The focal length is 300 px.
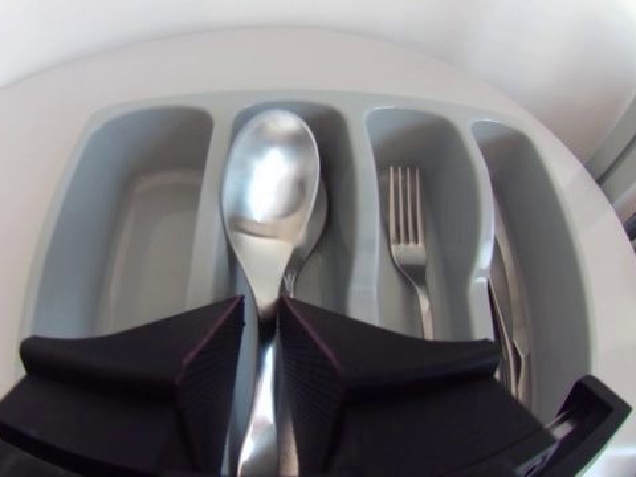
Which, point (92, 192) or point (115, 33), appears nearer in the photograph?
point (92, 192)

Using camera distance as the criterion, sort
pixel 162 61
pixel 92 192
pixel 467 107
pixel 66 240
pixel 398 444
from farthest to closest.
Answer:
pixel 162 61
pixel 467 107
pixel 92 192
pixel 66 240
pixel 398 444

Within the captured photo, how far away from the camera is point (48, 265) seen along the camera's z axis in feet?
0.315

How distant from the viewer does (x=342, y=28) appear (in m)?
0.317

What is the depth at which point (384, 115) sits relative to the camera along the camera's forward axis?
5.83 inches

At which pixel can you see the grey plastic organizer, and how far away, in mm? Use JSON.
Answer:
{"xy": [137, 252], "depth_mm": 154}

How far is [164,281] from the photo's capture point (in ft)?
0.491

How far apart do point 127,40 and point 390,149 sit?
14.70 inches

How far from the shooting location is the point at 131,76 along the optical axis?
237 mm

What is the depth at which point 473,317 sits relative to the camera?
0.449ft

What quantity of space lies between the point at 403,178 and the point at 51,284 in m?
0.201

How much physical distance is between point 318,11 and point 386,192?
27.8cm

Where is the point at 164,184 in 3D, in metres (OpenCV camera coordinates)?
(-0.098, -0.035, 0.174)

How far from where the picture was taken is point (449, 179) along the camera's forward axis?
0.514 feet

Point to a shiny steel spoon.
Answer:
(270, 179)

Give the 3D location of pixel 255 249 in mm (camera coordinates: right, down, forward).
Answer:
(-22, 4, 103)

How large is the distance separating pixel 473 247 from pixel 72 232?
0.205m

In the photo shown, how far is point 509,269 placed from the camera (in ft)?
0.548

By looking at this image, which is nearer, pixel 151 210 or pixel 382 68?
pixel 151 210
